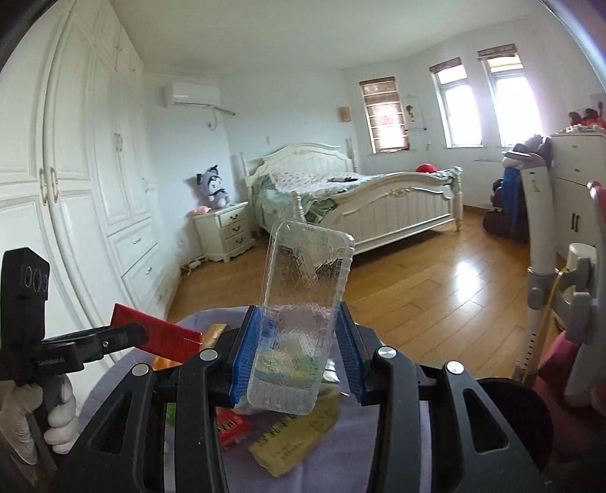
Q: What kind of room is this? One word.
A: Bedroom
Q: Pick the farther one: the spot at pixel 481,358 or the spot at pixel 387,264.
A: spot at pixel 387,264
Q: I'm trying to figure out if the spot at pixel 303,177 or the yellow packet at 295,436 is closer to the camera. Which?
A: yellow packet at 295,436
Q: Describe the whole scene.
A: In the foreground, a gripper holds a clear plastic container over a purplish cloth with several packets on it, while a gloved hand holds another black device at the left. Behind it is a bright room with a wooden floor, a white bed, a nightstand with a plush toy and tall white wardrobes. Three windows let in daylight, and an air conditioner is mounted on the wall.
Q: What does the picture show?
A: A black gripper with blue pads holds a clear plastic container above a cloth-covered surface with some packets, in a bedroom.
